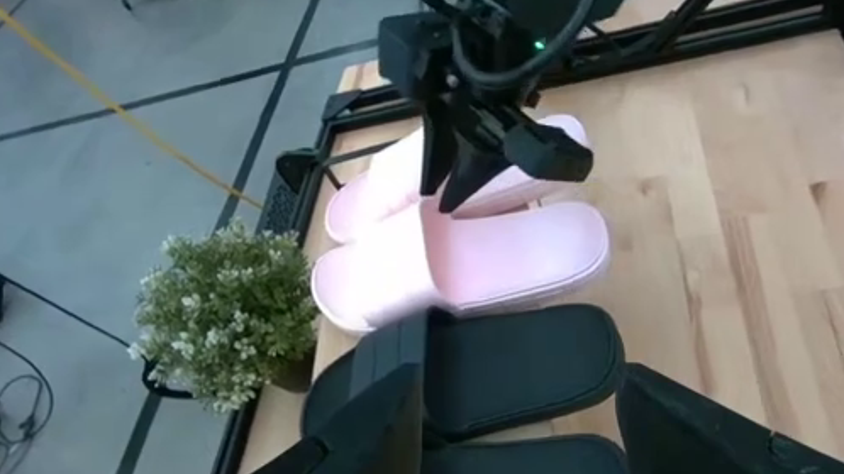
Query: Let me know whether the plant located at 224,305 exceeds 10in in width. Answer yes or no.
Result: No
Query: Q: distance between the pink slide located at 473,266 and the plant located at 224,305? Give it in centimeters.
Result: 22cm
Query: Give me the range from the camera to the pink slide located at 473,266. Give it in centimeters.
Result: 44cm
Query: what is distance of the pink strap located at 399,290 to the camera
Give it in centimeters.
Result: 42cm
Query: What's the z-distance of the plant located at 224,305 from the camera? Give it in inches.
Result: 19in
